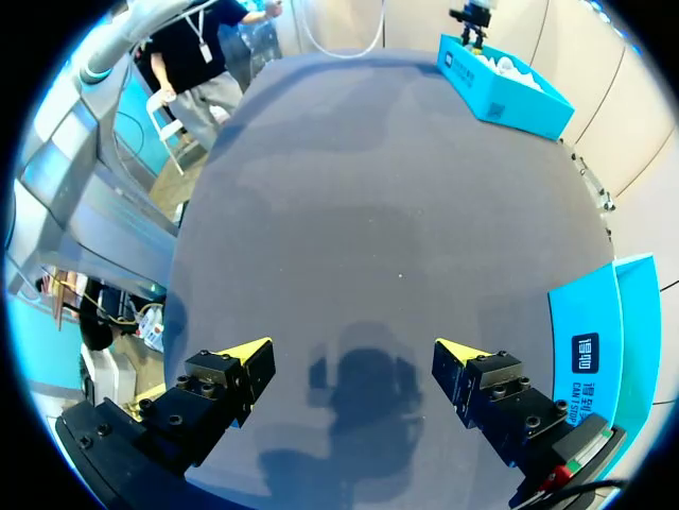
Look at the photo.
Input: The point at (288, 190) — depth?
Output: about 34.2 cm
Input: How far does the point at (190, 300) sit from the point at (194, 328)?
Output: about 4.8 cm
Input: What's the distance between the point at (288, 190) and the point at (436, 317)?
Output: about 29.3 cm
